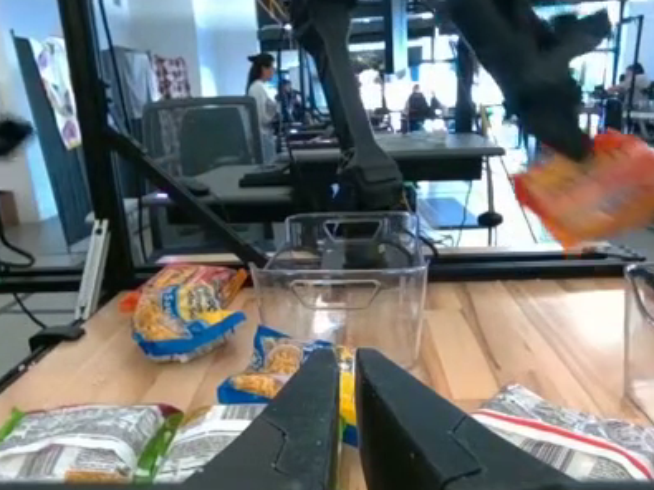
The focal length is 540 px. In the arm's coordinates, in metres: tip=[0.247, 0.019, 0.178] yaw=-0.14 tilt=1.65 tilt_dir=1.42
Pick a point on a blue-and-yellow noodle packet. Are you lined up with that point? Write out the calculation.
Blue-and-yellow noodle packet: at (278, 356)
Where the gripper would land if lowered straight down: below the picture
Error right in the picture ≈ -0.033 m
Error up in the picture ≈ 0.318 m
Picture right, in the arm's axes = (cos(yaw), sin(yaw)) = (cos(-0.14), sin(-0.14)) = (0.990, -0.140)
Picture up, in the arm's axes = (-sin(yaw), cos(yaw)) = (0.140, 0.990)
Move = error right × picture right + error up × picture up = -0.033 × (0.990, -0.140) + 0.318 × (0.140, 0.990) = (0.012, 0.319) m
Target = tip + move = (0.247, 0.019) + (0.012, 0.319) = (0.259, 0.338) m
Distance to move = √(0.012² + 0.319²) = 0.319 m
Lined up (within 0.02 m)? 0.319 ≥ 0.02, so no
